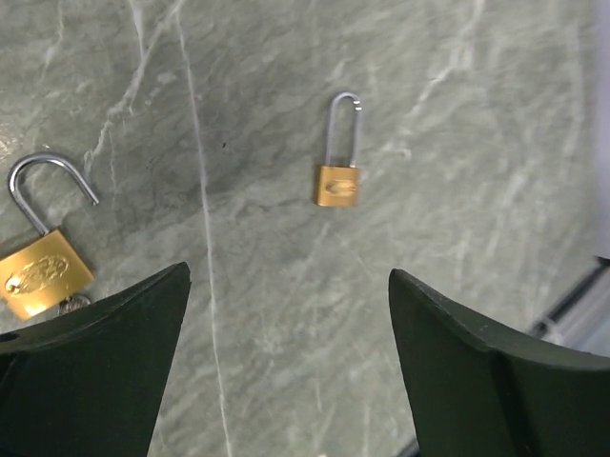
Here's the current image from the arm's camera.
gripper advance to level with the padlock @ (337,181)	10 cm
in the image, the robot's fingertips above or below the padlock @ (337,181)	below
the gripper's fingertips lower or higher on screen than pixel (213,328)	higher
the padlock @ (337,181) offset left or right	3 cm right
